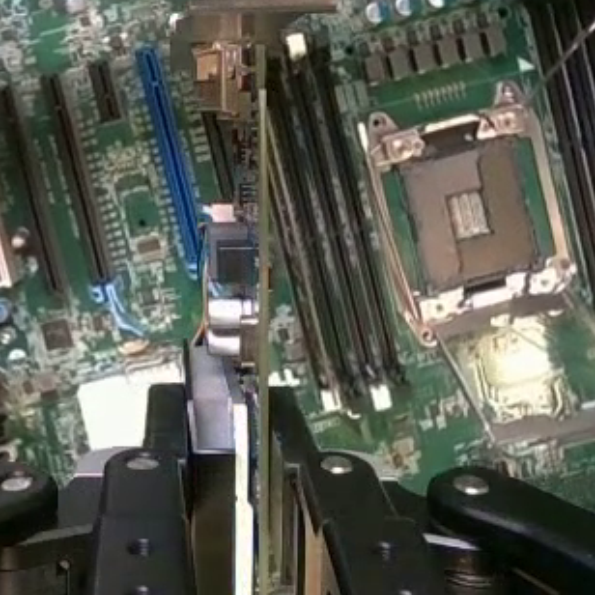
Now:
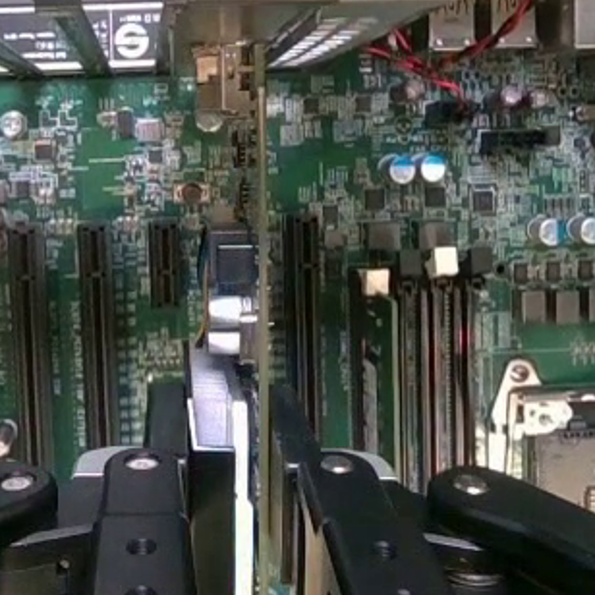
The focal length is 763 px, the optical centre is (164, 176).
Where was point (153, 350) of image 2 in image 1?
[112, 158]
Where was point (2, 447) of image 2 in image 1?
[20, 241]
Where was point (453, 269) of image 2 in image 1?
[302, 49]
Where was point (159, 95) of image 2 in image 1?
out of view
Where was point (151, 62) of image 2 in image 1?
out of view
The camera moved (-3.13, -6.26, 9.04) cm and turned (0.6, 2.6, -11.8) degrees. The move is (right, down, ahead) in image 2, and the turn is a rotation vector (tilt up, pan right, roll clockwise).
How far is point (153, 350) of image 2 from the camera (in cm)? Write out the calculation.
In image 1: (112, 158)
Lens distortion: small
Without the rotation = (112, 158) rotated by (-0.6, -2.6, 11.8) degrees = (81, 152)
Parallax in y = 152 − 350 = -198 px
Pixels from centre = 152 − 176 = -24 px
Depth = (focal length × move down − pixels from centre × move ahead) ÷ parallax = (763 × (-6.26) − (-24) × 9.04) ÷ (-198) = (-4776.38 − (-216.96)) ÷ (-198) = -4559.42 ÷ (-198) = 23.0 cm
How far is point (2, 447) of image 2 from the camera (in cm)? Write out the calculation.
In image 1: (20, 241)
Lens distortion: small
Without the rotation = (20, 241) rotated by (-0.6, -2.6, 11.8) degrees = (-27, 215)
Parallax in y = 215 − 447 = -232 px
Pixels from centre = 215 − 176 = 39 px
Depth = (focal length × move down − pixels from centre × move ahead) ÷ parallax = (763 × (-6.26) − 39 × 9.04) ÷ (-232) = (-4776.38 − 352.56) ÷ (-232) = -5128.94 ÷ (-232) = 22.1 cm
